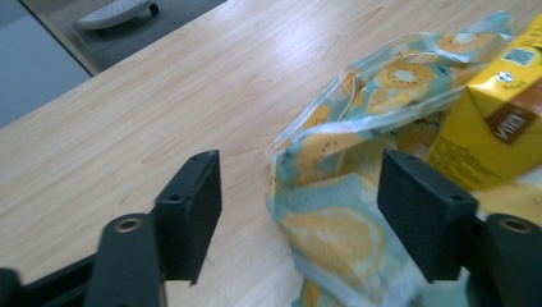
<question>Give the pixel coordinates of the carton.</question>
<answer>[491, 120]</answer>
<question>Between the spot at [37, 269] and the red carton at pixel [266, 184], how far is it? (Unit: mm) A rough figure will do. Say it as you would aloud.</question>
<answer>not in this picture</answer>
